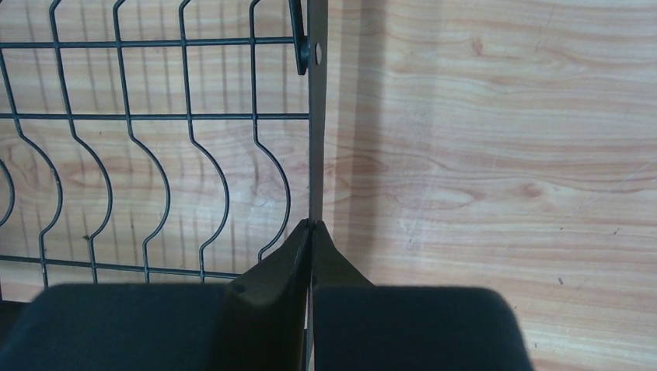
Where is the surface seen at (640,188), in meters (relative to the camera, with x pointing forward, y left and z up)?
(0.178, -0.166, -0.001)

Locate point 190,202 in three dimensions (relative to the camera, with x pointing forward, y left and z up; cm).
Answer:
(21.2, 8.8, -1.1)

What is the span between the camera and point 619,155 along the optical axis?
0.575 feet

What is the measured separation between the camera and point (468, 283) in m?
0.20

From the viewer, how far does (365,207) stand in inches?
7.85

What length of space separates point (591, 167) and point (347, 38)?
0.484ft

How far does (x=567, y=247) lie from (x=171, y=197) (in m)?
0.24

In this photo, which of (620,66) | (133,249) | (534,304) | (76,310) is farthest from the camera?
(133,249)

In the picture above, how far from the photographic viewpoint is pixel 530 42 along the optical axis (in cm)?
16.7

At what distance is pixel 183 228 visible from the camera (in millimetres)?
218

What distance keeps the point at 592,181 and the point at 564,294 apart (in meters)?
0.07

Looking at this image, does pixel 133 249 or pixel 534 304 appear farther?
pixel 133 249

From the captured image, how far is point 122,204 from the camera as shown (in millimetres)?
219

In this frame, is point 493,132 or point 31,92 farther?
point 31,92

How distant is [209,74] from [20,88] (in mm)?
127

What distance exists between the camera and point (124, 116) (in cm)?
20.3

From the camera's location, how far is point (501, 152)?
0.597 feet

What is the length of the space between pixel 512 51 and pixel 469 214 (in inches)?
3.51

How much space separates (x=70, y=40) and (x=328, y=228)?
191 mm

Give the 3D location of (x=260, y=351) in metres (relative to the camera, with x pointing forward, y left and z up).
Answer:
(0.054, 0.011, -0.027)

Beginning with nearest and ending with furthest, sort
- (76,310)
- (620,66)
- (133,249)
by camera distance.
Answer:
(76,310) < (620,66) < (133,249)

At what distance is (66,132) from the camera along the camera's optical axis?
211 mm

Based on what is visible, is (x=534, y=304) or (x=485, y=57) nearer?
(x=485, y=57)
